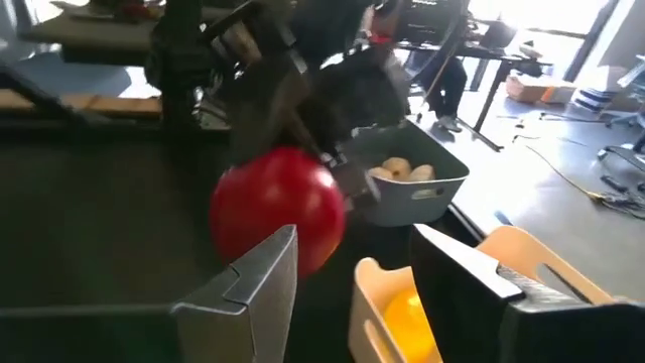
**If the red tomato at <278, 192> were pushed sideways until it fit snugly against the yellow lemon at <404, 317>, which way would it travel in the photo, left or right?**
Right

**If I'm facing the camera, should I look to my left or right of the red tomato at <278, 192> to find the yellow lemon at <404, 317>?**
Left

